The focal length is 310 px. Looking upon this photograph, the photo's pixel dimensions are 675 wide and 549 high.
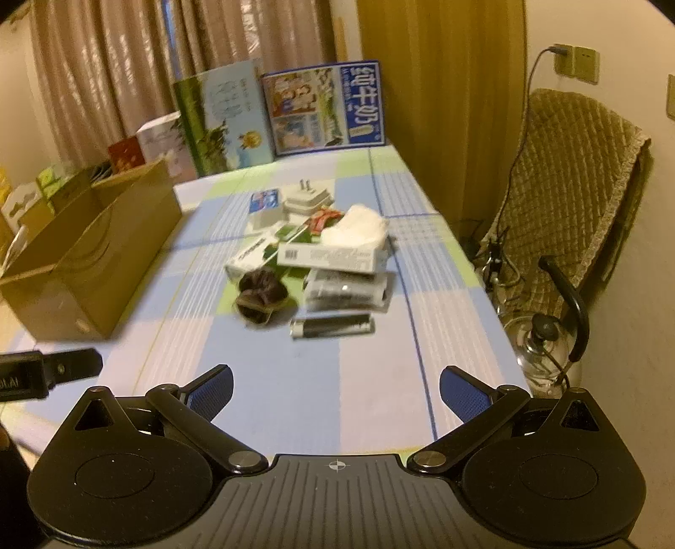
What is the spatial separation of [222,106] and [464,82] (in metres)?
0.657

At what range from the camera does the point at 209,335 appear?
13.20 inches

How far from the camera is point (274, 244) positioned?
0.402 meters

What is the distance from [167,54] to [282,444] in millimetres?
1817

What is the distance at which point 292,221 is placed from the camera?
1.647ft

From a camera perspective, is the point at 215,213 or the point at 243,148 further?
the point at 243,148

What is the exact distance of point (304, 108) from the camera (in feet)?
2.211

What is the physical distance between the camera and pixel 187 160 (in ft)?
2.294

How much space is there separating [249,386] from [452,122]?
34.63 inches

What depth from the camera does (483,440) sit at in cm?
6.1

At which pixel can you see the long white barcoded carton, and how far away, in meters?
(333, 257), 0.347 meters

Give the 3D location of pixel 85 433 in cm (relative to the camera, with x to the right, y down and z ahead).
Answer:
(-6.0, 3.4, 5.1)

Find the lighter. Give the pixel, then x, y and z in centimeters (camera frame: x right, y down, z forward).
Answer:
[333, 326], at (-0.4, 3.4, 31.3)

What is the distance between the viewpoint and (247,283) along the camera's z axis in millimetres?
342

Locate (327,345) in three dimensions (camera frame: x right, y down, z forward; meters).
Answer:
(-0.010, 0.052, 0.307)

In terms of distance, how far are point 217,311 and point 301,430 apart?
0.626ft

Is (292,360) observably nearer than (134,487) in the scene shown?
No

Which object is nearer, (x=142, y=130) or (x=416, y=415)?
(x=416, y=415)

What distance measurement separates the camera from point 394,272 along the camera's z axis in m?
0.379
